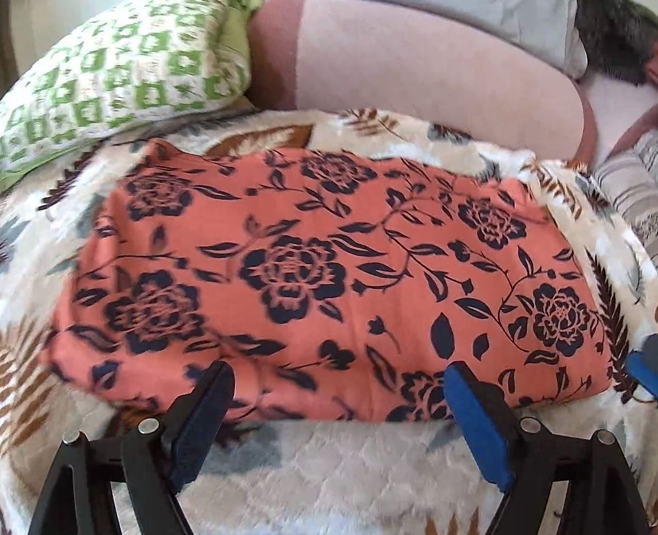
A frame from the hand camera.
[request] Say the depth of the cream leaf-print blanket @ (328, 493). Use inches. Round it.
[reply] about 6 in
[request] Say the depth of the pink bolster @ (426, 76). Use inches. Round it.
[reply] about 16 in
[request] Say the depth of the point at (392, 36). Use inches. Round it.
[reply] about 15 in
[request] Say the depth of the point at (112, 400). Use inches. Round it.
[reply] about 5 in
[request] Say the depth of the point at (147, 193). Use inches. Round it.
[reply] about 9 in
[request] Say the depth of the point at (183, 117). Use inches. Round it.
[reply] about 13 in
[request] Pick the farther one: the point at (224, 141) or the point at (156, 371).
[reply] the point at (224, 141)
